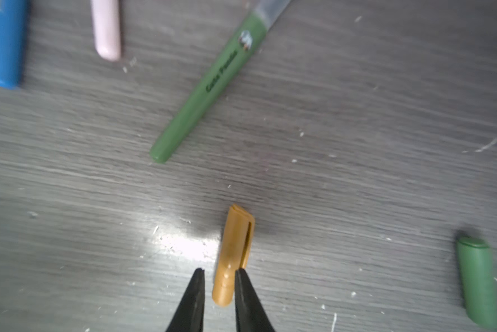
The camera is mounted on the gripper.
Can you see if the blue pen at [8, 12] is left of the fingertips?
yep

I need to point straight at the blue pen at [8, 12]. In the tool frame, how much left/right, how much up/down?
left: 10.3 cm, up: 11.1 cm

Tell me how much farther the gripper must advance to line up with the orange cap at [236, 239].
1.5 cm

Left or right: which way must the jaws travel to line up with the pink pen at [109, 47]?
left

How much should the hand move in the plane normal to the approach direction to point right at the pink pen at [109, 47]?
left: 5.7 cm, up: 9.7 cm

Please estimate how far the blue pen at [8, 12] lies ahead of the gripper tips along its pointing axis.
4.7 cm

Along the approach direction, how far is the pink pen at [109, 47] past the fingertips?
4.4 cm

